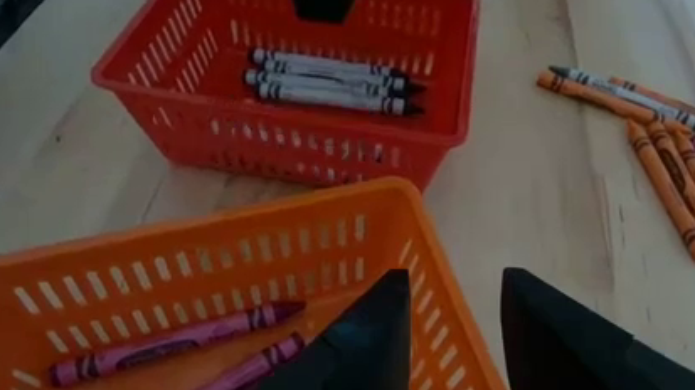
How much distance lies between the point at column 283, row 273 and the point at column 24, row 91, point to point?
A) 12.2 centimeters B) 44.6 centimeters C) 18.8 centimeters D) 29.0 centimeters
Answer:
C) 18.8 centimeters
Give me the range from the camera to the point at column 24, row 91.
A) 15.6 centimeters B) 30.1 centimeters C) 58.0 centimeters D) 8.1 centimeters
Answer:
B) 30.1 centimeters
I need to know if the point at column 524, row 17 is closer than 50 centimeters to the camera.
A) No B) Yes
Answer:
B) Yes
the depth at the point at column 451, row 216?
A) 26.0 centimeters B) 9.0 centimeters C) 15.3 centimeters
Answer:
A) 26.0 centimeters
